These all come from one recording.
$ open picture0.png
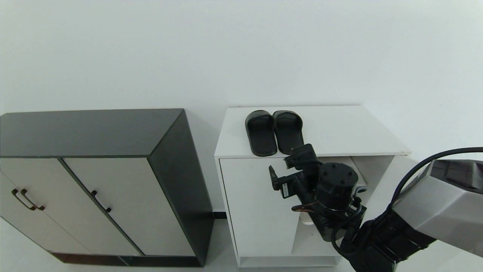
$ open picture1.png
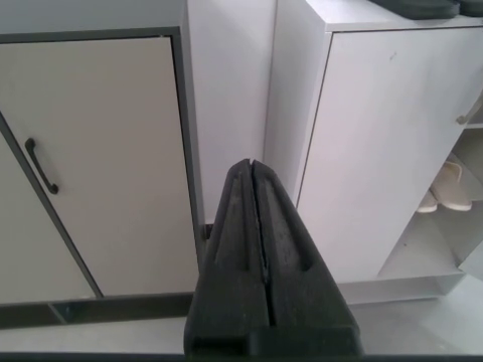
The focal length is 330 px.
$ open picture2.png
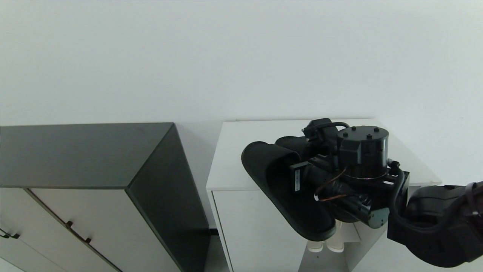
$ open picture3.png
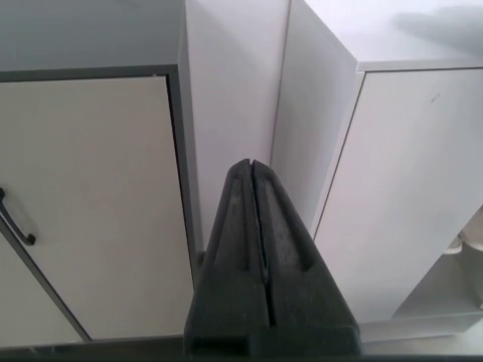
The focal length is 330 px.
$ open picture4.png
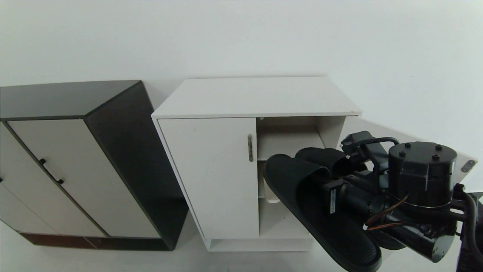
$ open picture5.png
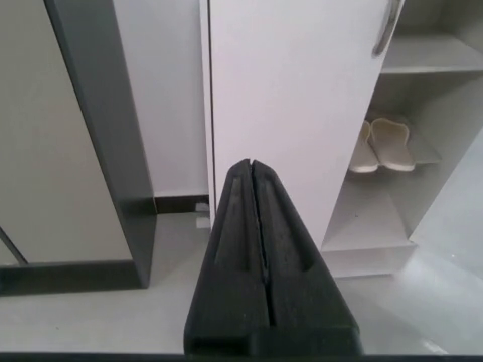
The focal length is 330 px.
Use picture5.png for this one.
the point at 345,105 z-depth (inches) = 20.3
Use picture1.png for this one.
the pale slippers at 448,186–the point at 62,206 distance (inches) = 31.9
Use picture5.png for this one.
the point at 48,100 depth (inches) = 17.6
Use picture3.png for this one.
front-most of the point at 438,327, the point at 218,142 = point at 218,142
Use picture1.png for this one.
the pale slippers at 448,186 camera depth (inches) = 30.8
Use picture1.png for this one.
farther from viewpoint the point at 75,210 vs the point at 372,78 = point at 75,210
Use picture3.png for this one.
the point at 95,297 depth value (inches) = 22.1
